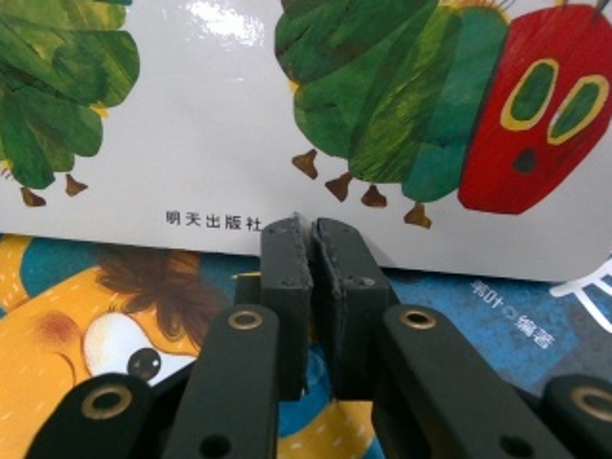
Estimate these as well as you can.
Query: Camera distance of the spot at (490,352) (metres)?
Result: 0.104 m
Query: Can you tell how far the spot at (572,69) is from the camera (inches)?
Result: 3.5 in
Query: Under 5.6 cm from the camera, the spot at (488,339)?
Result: no
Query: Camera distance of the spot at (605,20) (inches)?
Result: 3.4 in
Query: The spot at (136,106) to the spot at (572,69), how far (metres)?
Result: 0.095 m
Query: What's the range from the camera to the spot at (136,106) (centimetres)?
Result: 9.5 cm
